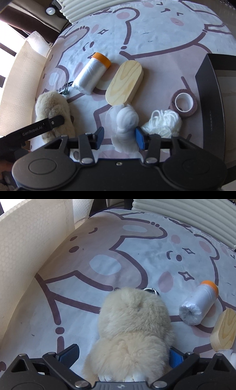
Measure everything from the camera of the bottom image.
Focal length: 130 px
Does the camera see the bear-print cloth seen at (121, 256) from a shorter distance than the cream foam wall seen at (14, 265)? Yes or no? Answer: no
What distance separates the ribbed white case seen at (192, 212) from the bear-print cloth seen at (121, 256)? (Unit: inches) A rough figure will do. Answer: about 13 in
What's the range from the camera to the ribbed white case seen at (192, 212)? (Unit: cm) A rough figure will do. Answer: about 33 cm
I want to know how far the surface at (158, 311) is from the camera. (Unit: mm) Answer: about 126 mm
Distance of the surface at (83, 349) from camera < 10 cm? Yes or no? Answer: no
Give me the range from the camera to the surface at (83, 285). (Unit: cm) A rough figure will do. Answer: about 23 cm
